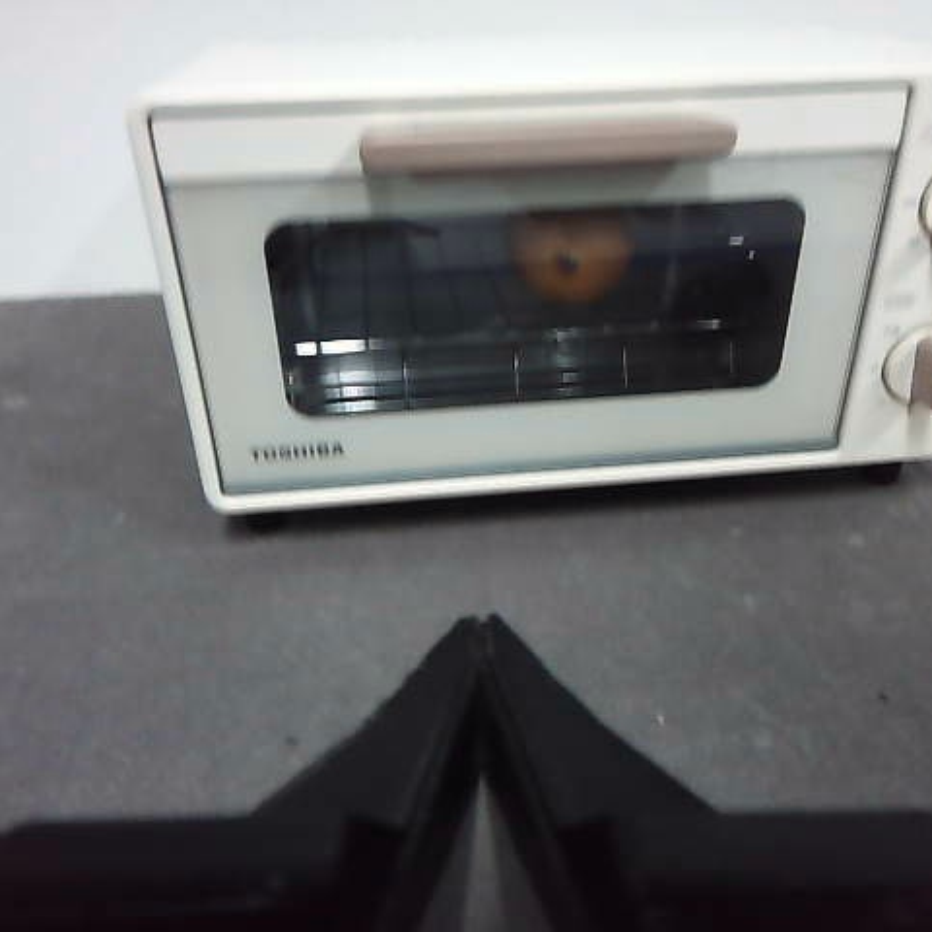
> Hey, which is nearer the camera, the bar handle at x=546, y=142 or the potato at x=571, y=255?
Of the bar handle at x=546, y=142 and the potato at x=571, y=255, the lower depth value goes to the bar handle.
